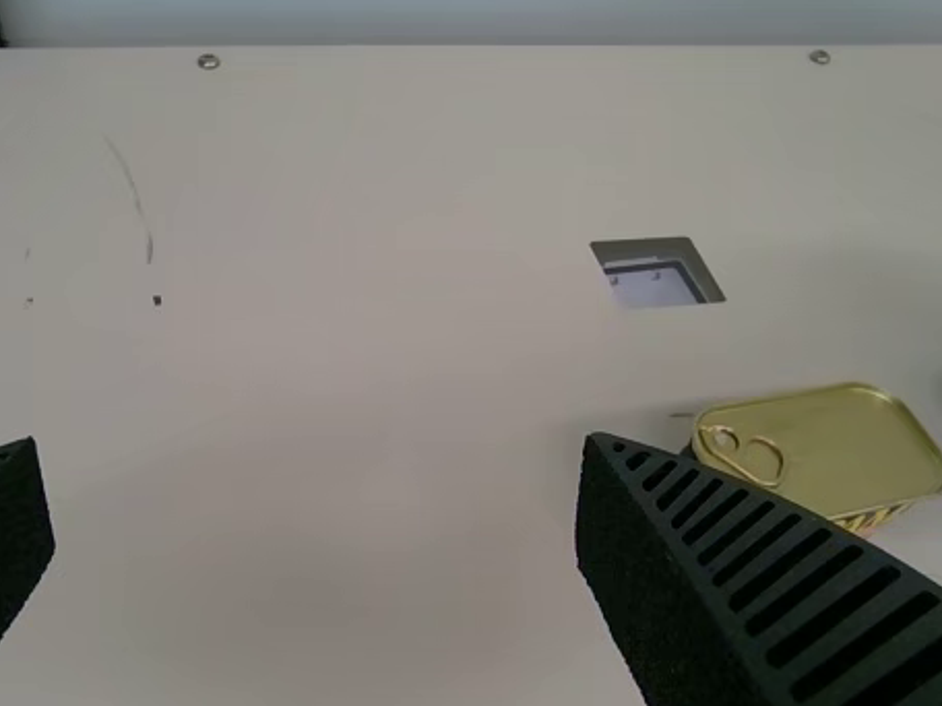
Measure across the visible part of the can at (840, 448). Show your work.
Physical span ~ 7.9 cm
Edges: (739, 402), (938, 494)
Apparent span = sqrt((938 - 739)**2 + (494 - 402)**2) = 219 px
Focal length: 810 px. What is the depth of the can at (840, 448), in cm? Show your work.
Distance = focal length * physical span / apparent span = 810 * 7.9 / 219 = 29.2 cm
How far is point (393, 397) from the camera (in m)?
0.366
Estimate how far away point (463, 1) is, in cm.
55.5
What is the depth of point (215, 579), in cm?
30.8
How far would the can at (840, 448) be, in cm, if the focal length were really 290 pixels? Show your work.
Distance = focal length * physical span / apparent span = 290 * 7.9 / 219 = 10.5 cm
